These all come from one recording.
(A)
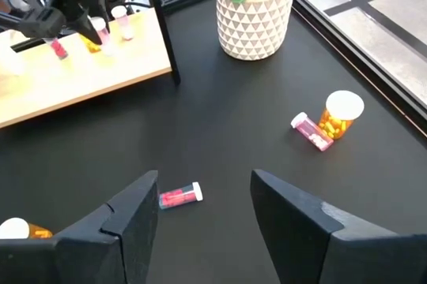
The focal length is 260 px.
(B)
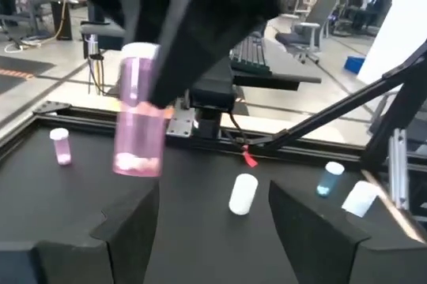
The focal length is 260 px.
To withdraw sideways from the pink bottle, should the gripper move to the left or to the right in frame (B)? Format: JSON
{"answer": "right"}
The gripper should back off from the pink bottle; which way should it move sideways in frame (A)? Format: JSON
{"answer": "left"}
